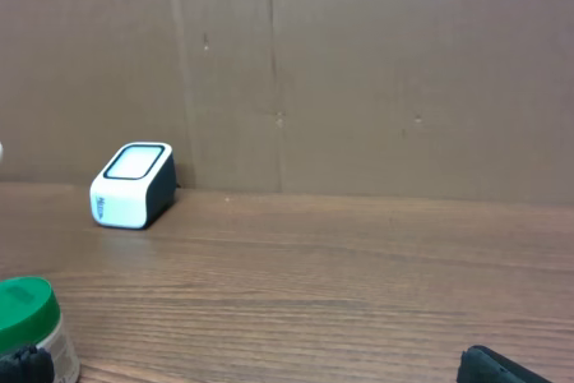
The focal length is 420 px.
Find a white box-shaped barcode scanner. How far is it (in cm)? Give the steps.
Location: (133, 188)
Edges: (91, 185), (176, 185)
Apparent span = 176 - 91 = 85 px
Real span: about 12.1 cm
Depth = focal length * real span / apparent span = 420 * 12.1 / 85 = 59.8 cm
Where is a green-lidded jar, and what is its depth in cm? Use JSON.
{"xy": [5, 318], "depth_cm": 27.8}
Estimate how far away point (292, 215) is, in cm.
58.2
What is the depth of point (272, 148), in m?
0.632
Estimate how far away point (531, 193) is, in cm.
56.0
